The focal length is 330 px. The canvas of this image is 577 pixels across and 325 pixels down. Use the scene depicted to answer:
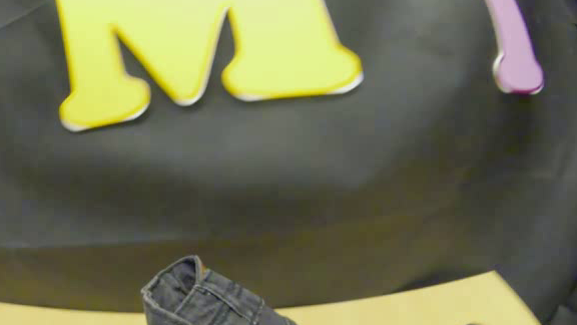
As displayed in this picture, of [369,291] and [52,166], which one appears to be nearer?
[52,166]

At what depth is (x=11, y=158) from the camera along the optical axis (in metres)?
0.32

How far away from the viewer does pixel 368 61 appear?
0.38 m

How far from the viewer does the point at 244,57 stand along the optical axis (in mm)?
357

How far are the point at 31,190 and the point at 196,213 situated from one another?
24.2 centimetres

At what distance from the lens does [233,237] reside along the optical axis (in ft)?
1.34

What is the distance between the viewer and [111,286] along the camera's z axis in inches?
15.97

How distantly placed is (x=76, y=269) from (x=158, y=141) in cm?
26.9

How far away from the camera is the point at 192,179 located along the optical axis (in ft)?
1.23

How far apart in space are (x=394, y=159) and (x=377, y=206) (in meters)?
0.07

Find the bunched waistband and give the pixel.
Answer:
(211, 313)

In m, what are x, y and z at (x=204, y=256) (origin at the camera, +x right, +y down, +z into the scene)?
(-0.112, 0.146, 0.412)

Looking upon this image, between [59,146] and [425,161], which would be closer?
[59,146]

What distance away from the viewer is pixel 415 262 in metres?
0.49

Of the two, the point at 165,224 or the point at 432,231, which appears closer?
the point at 165,224

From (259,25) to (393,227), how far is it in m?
0.35

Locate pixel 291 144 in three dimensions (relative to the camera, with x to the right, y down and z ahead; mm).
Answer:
(4, -24, 385)

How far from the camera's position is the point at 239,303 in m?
0.17
